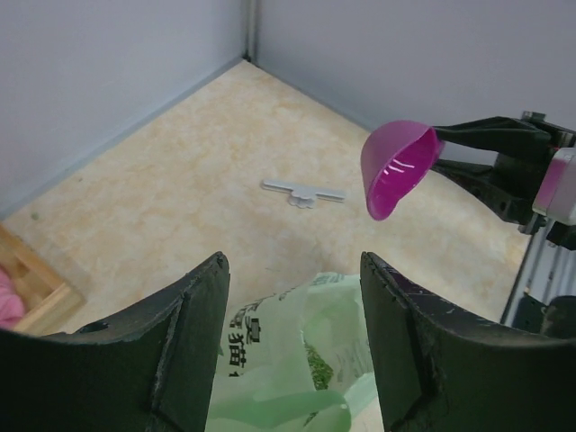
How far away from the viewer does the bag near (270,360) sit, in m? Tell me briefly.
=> About 0.253 m from the camera.
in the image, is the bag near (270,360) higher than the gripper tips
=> No.
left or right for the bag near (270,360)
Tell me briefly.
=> Left, as far as I can tell.
